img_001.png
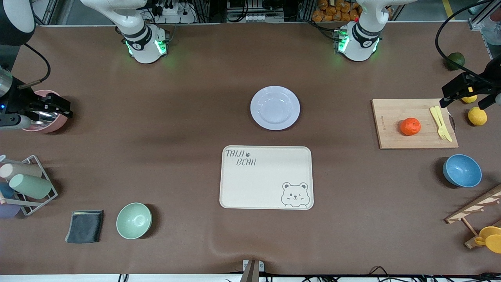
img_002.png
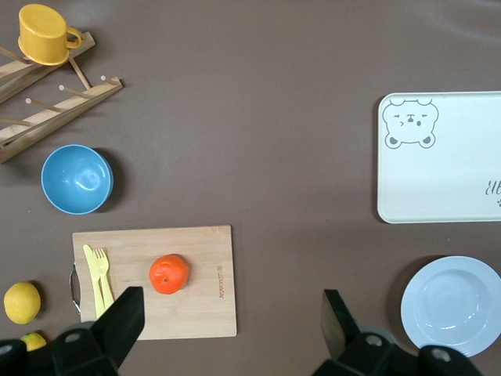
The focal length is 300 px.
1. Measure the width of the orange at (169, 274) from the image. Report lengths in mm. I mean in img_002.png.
about 77 mm
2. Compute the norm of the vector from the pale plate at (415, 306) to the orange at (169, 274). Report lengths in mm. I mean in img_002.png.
about 511 mm
